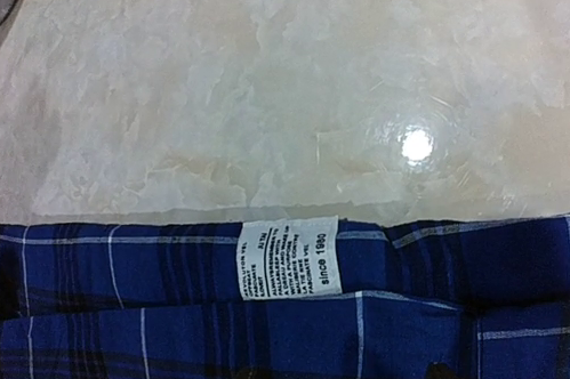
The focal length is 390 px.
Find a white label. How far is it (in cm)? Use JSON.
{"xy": [287, 257], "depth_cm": 17.0}
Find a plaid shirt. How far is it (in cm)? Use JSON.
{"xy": [127, 325], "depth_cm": 19.4}
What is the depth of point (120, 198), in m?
0.235
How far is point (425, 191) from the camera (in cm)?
17.7
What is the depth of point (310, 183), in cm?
19.4
